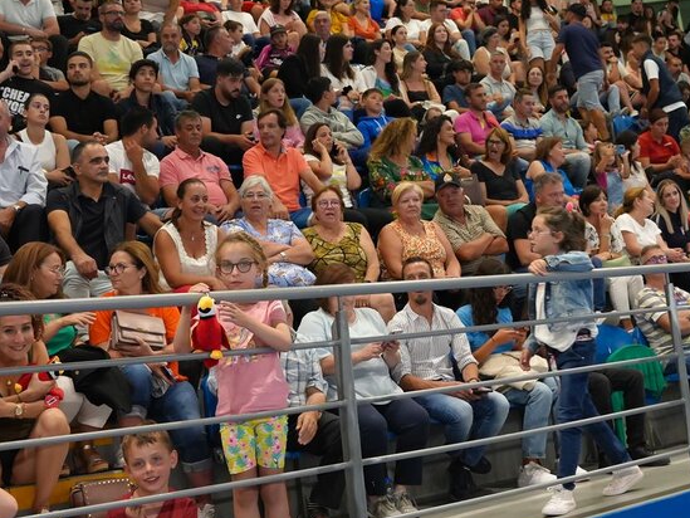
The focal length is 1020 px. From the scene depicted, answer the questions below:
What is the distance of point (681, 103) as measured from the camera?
10219mm

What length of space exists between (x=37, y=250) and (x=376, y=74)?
5.16 m

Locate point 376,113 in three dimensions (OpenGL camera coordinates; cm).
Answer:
(25, 114, -798)

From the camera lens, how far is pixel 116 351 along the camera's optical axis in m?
4.18

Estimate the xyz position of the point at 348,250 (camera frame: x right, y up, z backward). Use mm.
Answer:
(23, 45, -5533)

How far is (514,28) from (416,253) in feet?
24.2

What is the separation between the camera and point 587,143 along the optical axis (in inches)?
352

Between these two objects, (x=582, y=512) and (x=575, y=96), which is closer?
(x=582, y=512)

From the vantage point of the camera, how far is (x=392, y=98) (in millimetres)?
8599

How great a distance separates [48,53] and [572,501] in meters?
5.12

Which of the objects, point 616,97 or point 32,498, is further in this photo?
point 616,97

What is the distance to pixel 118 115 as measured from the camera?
6.93 metres

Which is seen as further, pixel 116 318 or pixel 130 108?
pixel 130 108

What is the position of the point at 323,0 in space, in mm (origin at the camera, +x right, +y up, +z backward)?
(-219, 2656, -10455)

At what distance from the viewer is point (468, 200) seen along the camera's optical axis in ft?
22.9

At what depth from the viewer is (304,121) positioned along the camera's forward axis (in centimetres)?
744

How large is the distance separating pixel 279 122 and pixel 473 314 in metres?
2.05

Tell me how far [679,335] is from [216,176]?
3.22 meters

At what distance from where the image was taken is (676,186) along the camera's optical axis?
7.29 meters

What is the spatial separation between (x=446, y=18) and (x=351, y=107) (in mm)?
3577

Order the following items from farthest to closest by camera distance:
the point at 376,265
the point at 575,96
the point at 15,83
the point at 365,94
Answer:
the point at 575,96, the point at 365,94, the point at 15,83, the point at 376,265

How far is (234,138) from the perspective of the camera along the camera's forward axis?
23.3 feet

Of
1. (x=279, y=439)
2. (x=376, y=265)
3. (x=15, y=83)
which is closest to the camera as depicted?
(x=279, y=439)
